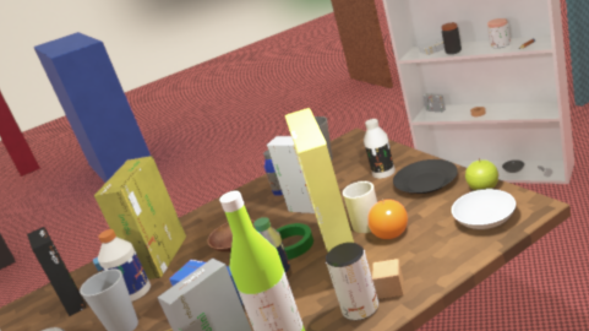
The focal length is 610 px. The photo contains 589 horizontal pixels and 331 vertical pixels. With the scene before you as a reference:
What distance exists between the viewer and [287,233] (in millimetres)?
1358

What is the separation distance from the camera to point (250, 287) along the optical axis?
37.33 inches

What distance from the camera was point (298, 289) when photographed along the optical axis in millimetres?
1183

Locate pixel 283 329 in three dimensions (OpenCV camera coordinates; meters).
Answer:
(-0.015, 0.258, 0.985)

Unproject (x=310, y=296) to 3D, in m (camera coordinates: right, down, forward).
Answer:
(0.032, 0.243, 1.155)

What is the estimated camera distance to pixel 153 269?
1.36 meters

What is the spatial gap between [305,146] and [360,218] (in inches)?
11.56

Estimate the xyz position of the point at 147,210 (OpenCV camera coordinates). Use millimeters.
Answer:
(-307, 95, 1356)

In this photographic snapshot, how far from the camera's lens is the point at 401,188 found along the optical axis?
137.4 cm

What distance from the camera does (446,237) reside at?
1190 mm

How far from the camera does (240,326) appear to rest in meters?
1.07

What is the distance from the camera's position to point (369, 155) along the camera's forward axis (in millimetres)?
1467

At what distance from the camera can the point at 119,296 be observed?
3.896 ft
